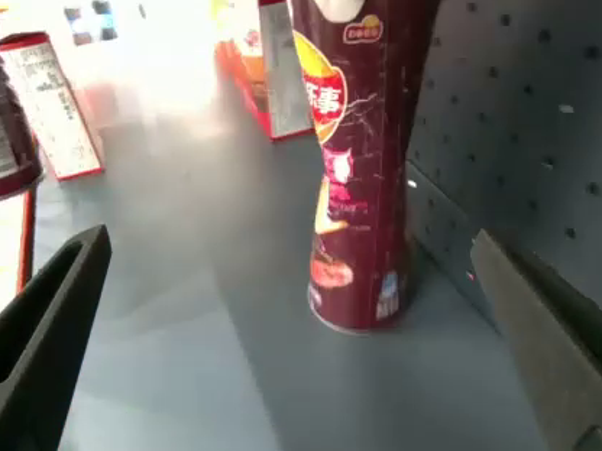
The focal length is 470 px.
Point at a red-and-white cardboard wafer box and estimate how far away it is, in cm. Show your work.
Location: (26, 49)
Edges: (18, 34), (80, 176)
Size in pixels = sqrt((80 - 18)^2 + (176 - 34)^2) = 155 px
Real size: about 13.3 cm
Distance from the camera = focal length * real size / size in pixels = 470 * 13.3 / 155 = 40.3 cm
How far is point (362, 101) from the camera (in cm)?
19.7
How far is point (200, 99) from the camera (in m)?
0.605
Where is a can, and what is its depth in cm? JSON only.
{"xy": [361, 33], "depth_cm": 17.9}
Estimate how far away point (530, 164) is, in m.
0.236
